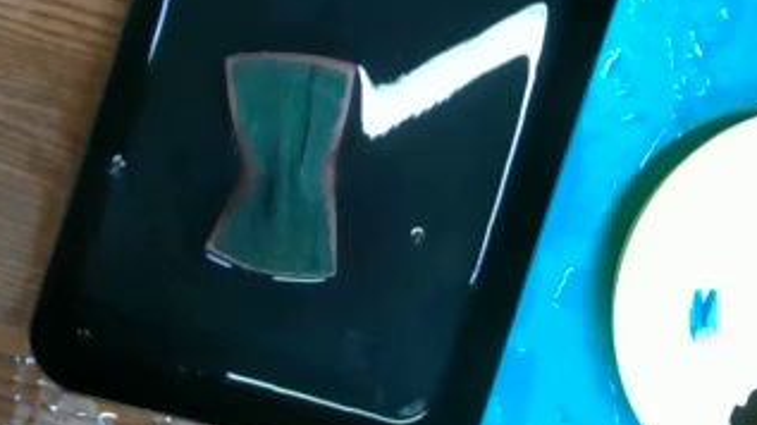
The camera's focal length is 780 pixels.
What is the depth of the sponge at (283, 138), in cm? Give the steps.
Physical span ≈ 9.2 cm
Opposite edges: (268, 276), (293, 53)
Span in the image = √((293 - 268)² + (276 - 53)²) = 224 px
Depth = focal length · physical span / span in the image = 780 · 9.2 / 224 = 32.0 cm
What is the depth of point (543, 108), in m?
0.351
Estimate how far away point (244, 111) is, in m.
0.320
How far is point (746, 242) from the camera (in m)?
0.371
